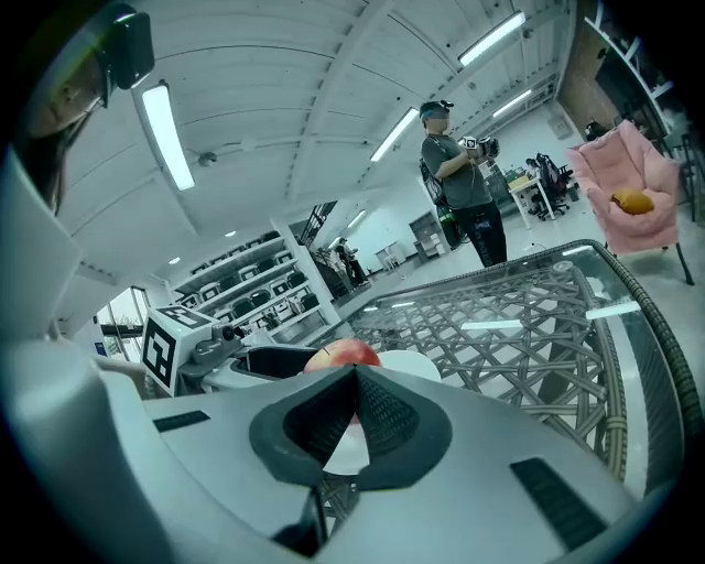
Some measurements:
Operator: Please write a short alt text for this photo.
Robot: Fisheye view from a gripper at a glass-topped table in a bright workshop, with a person standing nearby and a pink armchair to the right.
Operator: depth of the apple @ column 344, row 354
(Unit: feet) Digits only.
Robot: 0.5
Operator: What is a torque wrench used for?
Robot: It is used to tighten a bolt or nut to a specific, controlled torque.
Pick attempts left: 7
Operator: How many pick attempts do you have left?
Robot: 7 pick attempts
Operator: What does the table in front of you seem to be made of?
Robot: It seems to have a glass top over a woven wicker-style frame.
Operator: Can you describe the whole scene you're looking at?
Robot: I'm looking over a glass-topped woven table with a red and yellow fruit near my gripper and another device with a black-and-white marker beside it. Beyond the table, a person stands holding a device, with a pink armchair off to the right. The room is large and bright, with long ceiling lights, shelves of items and some desks further back.
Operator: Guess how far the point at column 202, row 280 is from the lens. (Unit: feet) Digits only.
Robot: 6.7
